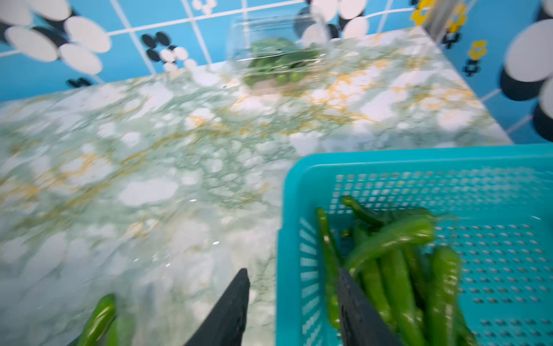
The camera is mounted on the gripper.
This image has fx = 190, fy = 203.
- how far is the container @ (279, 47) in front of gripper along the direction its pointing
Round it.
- 33 centimeters.
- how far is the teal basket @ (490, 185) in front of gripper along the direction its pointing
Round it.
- 11 centimeters.
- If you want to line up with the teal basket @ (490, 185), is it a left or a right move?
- Right.
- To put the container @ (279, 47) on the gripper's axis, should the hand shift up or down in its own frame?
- Up.
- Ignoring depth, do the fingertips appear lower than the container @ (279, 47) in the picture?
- Yes.
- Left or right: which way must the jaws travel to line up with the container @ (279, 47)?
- Left.
